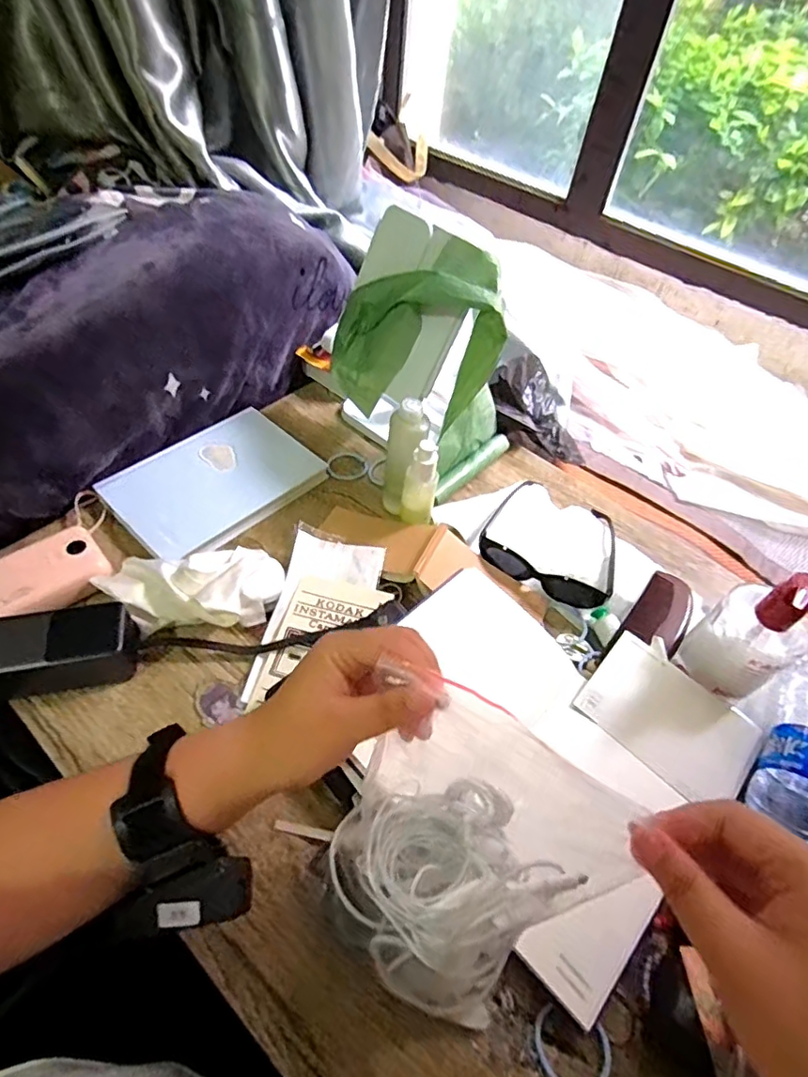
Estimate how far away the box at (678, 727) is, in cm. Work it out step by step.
Edge pixels: (600, 663), (744, 780)
Real span ≈ 16.0 cm
Apparent span = √((744 − 600)² + (780 − 663)²) = 186 px
Focal length ≈ 560 px
Depth = focal length × real span ÷ apparent span = 560 × 16.0 ÷ 186 = 48.2 cm
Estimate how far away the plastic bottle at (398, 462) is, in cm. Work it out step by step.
Edge pixels: (413, 399), (396, 515)
Real span ≈ 12.3 cm
Apparent span = √((413 − 396)² + (515 − 399)²) = 117 px
Depth = focal length × real span ÷ apparent span = 560 × 12.3 ÷ 117 = 58.9 cm
